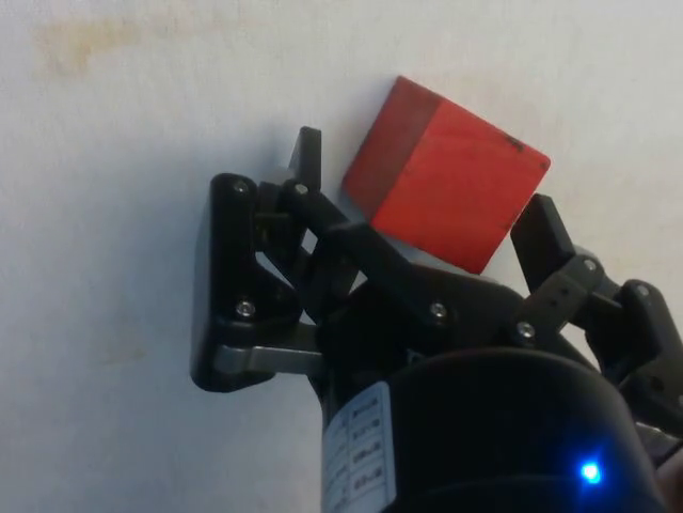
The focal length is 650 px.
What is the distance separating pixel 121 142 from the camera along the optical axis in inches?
9.64

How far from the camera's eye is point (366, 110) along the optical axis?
0.850 feet

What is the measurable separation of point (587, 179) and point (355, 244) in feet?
0.551

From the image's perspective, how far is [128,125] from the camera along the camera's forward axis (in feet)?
0.798

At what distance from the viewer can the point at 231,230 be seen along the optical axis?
0.575 feet

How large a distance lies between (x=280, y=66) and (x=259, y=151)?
1.29 inches

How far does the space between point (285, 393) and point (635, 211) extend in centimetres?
18.3

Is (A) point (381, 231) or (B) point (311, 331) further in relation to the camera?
(A) point (381, 231)

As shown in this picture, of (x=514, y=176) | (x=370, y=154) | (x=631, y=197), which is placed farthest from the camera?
(x=631, y=197)

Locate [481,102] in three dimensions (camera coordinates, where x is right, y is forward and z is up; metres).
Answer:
(0.057, 0.268, 0.068)

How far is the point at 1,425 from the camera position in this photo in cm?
27.9

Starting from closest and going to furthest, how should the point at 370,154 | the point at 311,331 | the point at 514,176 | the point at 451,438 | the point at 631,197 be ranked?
the point at 451,438 < the point at 311,331 < the point at 514,176 < the point at 370,154 < the point at 631,197

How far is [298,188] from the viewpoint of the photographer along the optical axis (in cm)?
19.6

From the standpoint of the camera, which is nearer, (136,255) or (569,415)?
(569,415)

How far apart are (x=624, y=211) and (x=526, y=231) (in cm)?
9.5

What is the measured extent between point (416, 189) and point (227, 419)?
14.9 centimetres

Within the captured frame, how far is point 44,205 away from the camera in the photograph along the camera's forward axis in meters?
0.248

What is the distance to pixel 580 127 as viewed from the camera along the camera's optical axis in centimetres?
28.1

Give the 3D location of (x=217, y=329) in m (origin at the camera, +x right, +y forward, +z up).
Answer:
(-0.029, 0.150, -0.014)

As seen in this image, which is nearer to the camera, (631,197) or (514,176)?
(514,176)

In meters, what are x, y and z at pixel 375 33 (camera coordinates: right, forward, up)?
(0.012, 0.249, 0.089)

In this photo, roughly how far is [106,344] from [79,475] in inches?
2.68

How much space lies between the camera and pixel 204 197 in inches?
10.20
